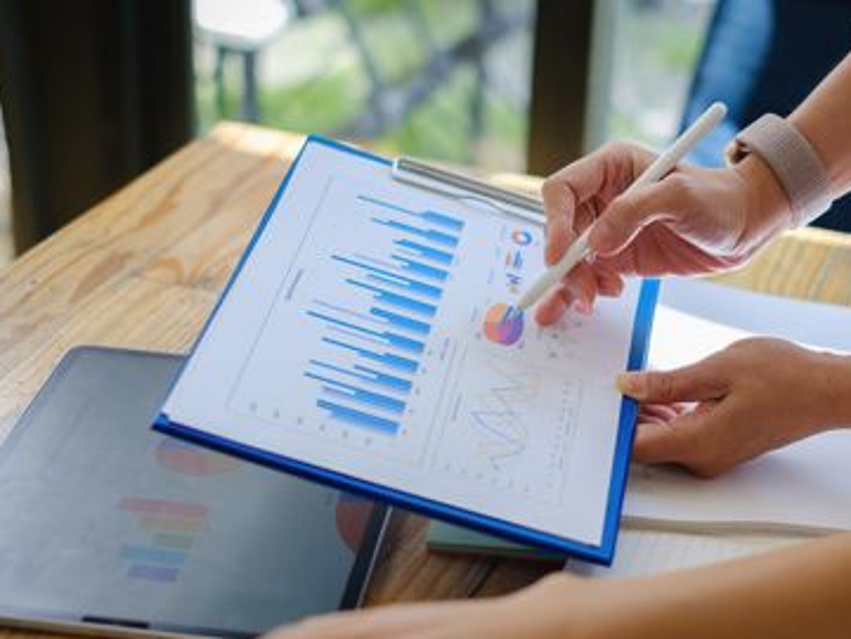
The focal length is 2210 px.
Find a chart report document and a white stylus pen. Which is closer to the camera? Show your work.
Chart report document: pixel (417, 360), depth: about 107.4 cm
White stylus pen: pixel (637, 183), depth: about 118.8 cm
Comparison: 107.4 < 118.8
Answer: chart report document
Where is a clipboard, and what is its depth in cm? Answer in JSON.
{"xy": [348, 462], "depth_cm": 99.8}
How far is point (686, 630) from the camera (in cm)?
91.9
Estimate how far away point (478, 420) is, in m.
1.054
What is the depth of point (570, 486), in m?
1.038
